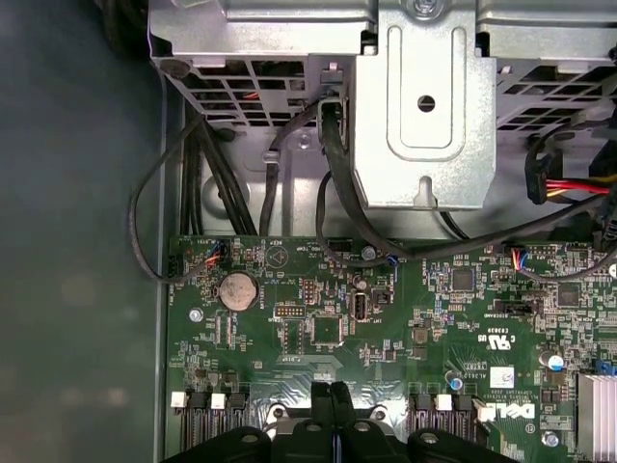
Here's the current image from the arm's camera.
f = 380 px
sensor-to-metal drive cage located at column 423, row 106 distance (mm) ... 130
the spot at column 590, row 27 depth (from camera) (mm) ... 130
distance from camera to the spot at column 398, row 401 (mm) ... 207
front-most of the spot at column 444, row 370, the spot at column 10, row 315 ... spot at column 10, row 315
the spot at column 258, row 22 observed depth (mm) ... 133
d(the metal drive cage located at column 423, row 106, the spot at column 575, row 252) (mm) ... 143
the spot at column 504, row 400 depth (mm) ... 207
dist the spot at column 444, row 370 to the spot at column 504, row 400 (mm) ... 37
